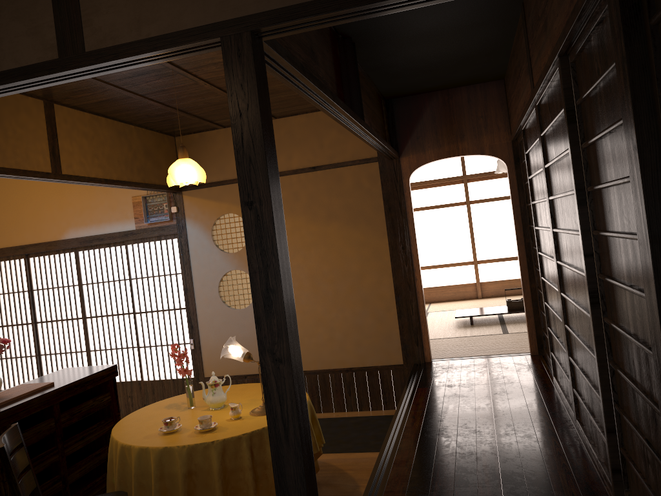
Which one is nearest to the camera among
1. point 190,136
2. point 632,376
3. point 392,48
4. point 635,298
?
point 635,298

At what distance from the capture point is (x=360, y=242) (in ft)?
18.7

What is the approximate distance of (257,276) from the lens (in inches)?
71.2

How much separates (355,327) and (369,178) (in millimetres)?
1485

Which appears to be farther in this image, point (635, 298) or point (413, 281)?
point (413, 281)

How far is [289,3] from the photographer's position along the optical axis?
1773mm

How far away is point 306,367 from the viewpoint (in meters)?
5.85

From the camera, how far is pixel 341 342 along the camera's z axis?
18.9ft

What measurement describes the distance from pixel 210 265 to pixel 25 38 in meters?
4.21

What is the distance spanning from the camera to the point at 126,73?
3.92m

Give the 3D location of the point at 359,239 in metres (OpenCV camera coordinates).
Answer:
(0.29, 0.08, 5.69)

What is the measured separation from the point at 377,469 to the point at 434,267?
6.69 m

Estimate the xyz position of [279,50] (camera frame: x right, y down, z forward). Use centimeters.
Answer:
(-18, -66, 208)

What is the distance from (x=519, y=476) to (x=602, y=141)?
68.6 inches

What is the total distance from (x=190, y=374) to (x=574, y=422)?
2.54m

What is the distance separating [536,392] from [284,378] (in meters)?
3.04

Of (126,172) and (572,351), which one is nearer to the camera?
(572,351)

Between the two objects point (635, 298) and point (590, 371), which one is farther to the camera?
point (590, 371)

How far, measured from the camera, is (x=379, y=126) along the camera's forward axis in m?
5.21

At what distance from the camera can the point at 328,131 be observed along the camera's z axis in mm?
5745

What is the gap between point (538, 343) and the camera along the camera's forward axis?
5301 mm

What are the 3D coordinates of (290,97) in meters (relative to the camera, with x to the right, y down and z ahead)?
(-0.36, -1.20, 5.13)

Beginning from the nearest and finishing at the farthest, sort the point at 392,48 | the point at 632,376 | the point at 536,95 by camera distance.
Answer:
the point at 632,376, the point at 536,95, the point at 392,48
